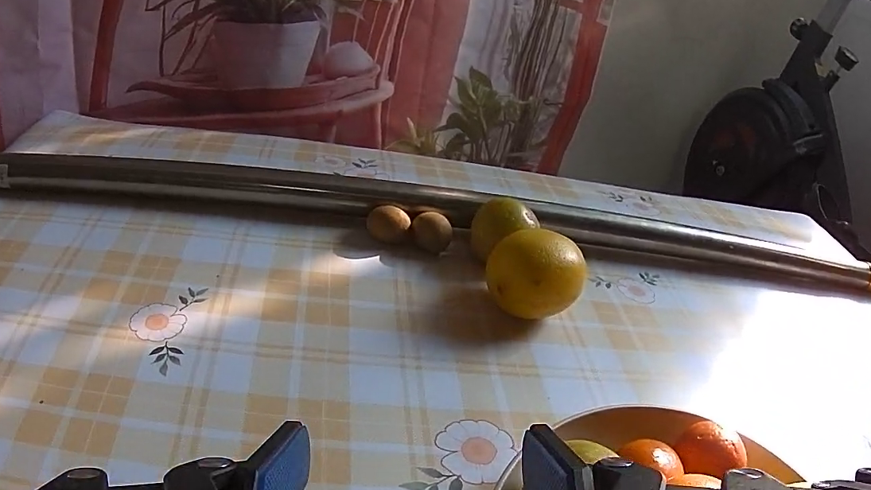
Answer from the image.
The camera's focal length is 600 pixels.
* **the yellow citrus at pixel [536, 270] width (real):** 6.0cm
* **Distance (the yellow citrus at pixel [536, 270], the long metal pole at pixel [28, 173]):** 35.8cm
